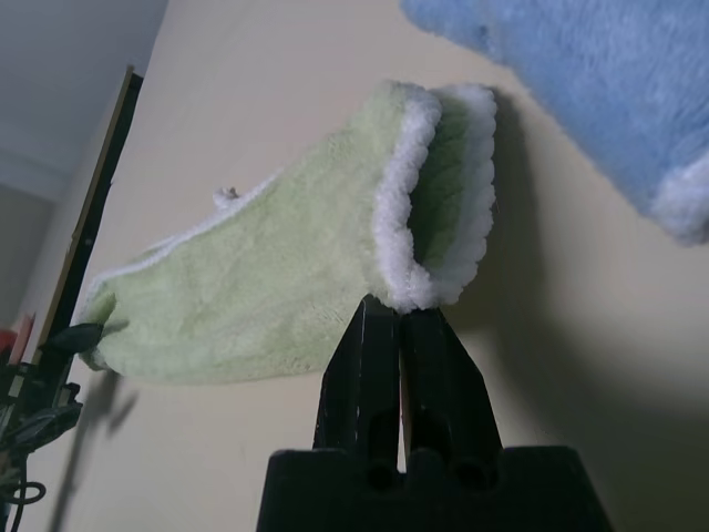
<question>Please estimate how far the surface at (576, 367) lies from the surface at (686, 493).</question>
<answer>around 3.4 centimetres</answer>
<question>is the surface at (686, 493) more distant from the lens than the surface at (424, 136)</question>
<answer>no</answer>
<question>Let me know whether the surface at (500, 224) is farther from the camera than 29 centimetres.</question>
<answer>no</answer>
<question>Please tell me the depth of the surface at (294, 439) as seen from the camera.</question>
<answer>around 18.4 centimetres</answer>
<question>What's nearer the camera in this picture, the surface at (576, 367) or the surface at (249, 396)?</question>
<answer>the surface at (576, 367)</answer>
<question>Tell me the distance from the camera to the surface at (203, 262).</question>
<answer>around 28.6 centimetres</answer>
